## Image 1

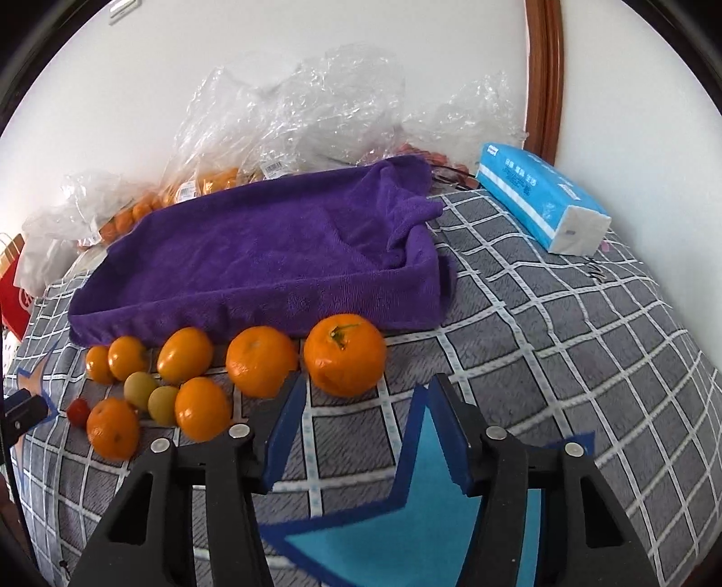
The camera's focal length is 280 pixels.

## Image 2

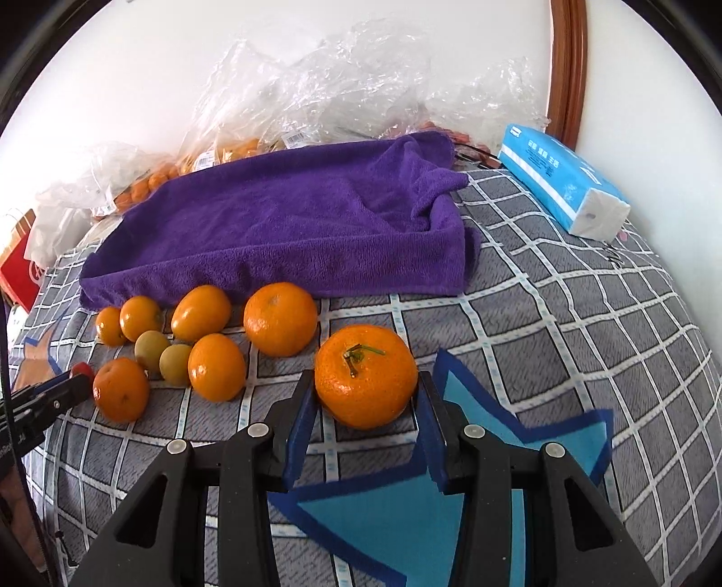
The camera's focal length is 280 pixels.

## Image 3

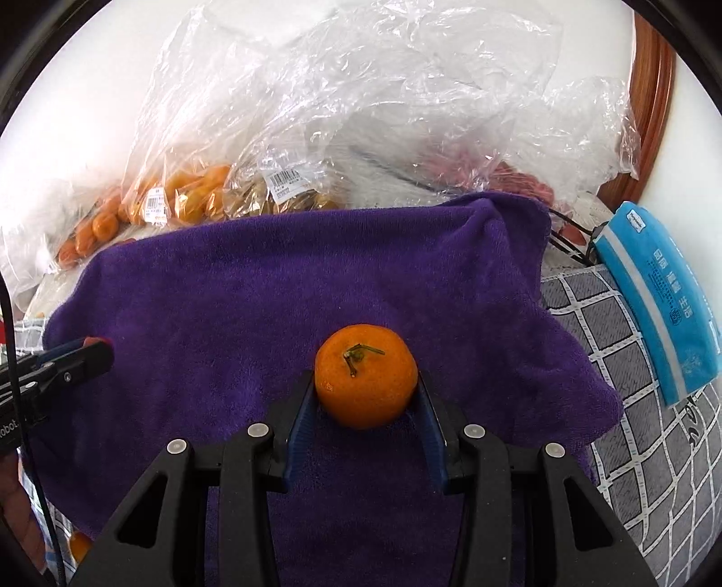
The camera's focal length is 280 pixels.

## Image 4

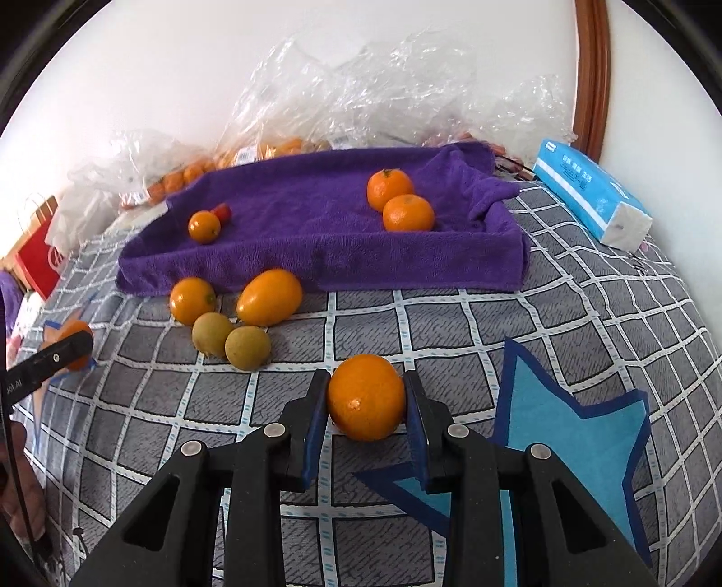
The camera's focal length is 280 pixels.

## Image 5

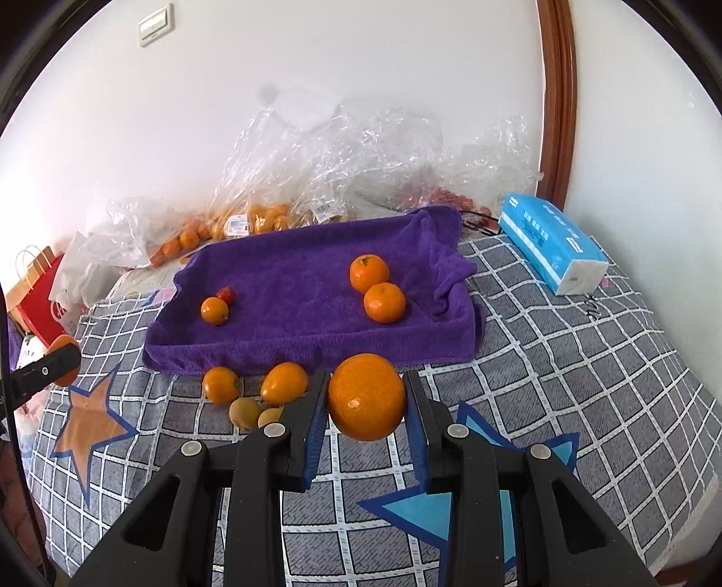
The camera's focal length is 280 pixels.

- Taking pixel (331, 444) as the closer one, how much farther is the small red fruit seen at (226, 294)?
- 10.9 cm.
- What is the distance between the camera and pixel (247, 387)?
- 23.1 cm.
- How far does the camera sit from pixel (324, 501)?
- 15.2 cm.
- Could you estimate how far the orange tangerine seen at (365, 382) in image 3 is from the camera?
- 9.4 cm.
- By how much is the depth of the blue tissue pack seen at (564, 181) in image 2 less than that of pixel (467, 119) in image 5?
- 23.6 cm.
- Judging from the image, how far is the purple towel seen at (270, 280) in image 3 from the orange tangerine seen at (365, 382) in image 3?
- 10.8 cm.
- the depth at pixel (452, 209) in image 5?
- 36.0 cm.
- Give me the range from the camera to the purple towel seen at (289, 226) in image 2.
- 21.8 cm.
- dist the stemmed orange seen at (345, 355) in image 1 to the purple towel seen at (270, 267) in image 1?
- 12.6 cm.
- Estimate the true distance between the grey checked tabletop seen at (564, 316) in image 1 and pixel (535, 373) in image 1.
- 6.6 cm.
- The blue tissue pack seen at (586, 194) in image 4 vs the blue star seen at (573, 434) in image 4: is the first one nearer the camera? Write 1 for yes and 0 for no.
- 0
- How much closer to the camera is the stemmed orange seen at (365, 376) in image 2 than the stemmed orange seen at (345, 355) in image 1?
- 3.3 cm.
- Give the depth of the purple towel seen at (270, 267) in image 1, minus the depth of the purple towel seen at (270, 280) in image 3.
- 4.5 cm.
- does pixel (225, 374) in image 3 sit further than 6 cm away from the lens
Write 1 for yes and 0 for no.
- 1
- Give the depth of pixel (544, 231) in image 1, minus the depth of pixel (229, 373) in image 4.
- 6.9 cm.
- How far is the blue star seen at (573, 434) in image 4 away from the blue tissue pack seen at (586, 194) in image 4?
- 24.7 cm.
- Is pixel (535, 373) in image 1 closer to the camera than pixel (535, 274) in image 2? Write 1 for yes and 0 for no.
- 1
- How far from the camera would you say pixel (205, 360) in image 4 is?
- 15.0 cm.
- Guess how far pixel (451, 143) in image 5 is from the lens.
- 45.7 cm.
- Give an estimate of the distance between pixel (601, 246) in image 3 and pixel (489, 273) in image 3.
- 13.9 cm.
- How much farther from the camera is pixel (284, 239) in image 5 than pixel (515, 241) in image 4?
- 21.2 cm.
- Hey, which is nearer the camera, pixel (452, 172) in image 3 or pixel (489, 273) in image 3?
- Pixel (489, 273) in image 3.
